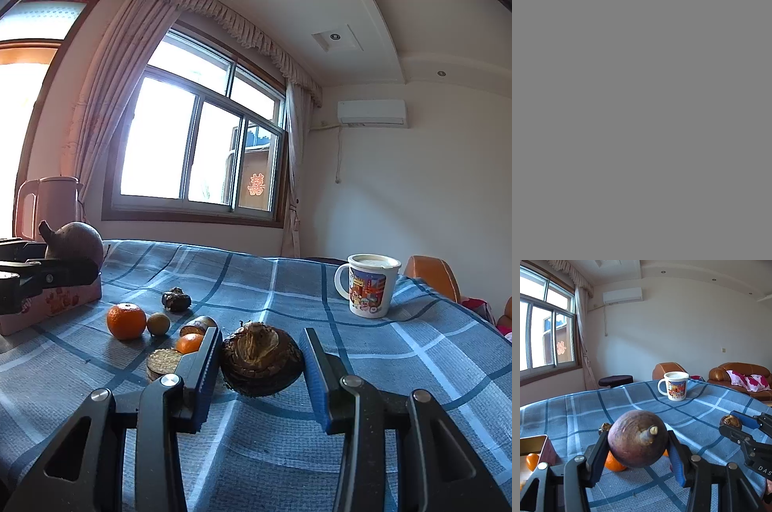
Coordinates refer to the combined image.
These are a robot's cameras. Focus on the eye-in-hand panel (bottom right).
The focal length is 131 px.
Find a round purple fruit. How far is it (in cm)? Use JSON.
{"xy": [637, 438], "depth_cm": 8.8}
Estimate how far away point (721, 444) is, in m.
0.222
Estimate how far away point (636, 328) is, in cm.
228.1
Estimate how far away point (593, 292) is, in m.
1.992
